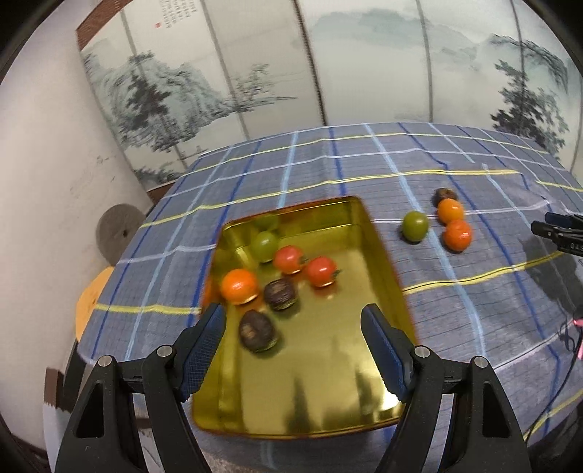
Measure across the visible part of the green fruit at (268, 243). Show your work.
True span ~ 3.3 cm
Opposite edges: (254, 254), (277, 238)
Span in the image = sqrt((277 - 254)**2 + (254 - 238)**2) = 28 px
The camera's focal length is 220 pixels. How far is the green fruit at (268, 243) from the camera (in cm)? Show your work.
Distance from the camera = focal length * true span / span in the image = 220 * 3.3 / 28 = 25.9 cm
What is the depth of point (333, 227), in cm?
29.0
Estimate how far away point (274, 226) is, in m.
0.283
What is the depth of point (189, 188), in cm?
50.4
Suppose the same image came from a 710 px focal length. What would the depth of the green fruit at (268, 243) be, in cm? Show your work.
Distance from the camera = focal length * true span / span in the image = 710 * 3.3 / 28 = 83.7 cm
